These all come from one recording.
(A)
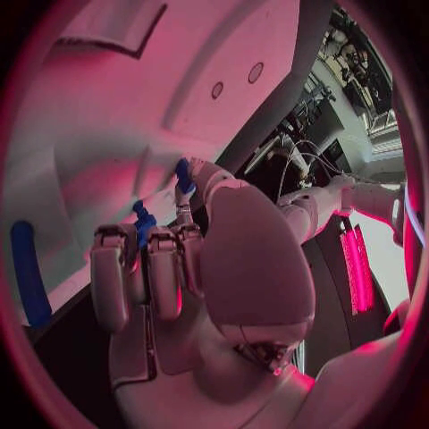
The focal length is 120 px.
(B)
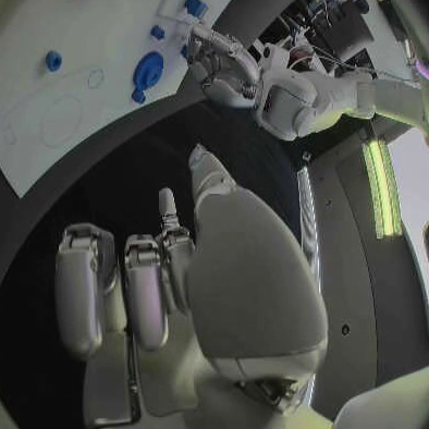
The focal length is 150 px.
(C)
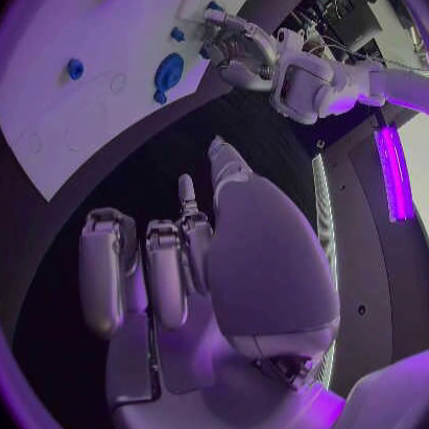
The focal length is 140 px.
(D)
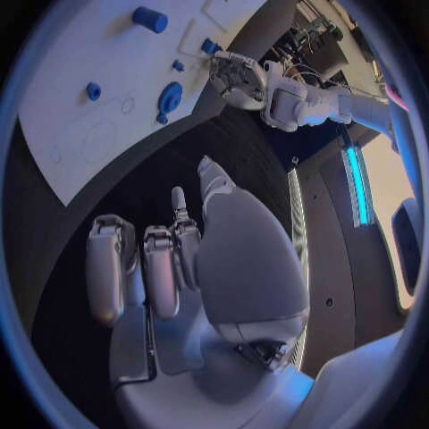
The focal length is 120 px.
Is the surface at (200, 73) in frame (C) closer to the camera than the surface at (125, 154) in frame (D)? nope
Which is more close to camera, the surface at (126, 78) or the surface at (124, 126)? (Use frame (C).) the surface at (126, 78)
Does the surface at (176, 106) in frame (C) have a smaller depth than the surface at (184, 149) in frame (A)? nope
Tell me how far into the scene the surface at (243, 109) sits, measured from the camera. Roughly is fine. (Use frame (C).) roughly 1419 millimetres
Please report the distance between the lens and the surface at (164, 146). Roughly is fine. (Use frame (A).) roughly 92 millimetres
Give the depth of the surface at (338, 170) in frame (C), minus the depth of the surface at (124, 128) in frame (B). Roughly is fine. 1428 millimetres
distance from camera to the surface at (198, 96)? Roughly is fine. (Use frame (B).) roughly 523 millimetres
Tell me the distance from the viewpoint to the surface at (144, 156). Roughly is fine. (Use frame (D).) roughly 294 millimetres
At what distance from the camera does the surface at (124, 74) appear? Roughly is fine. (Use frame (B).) roughly 157 millimetres
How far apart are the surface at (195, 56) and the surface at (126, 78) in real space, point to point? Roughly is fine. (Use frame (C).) roughly 158 millimetres
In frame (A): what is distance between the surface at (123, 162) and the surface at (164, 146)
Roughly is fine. roughly 36 millimetres
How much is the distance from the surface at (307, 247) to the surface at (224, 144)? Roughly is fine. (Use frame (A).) roughly 2580 millimetres
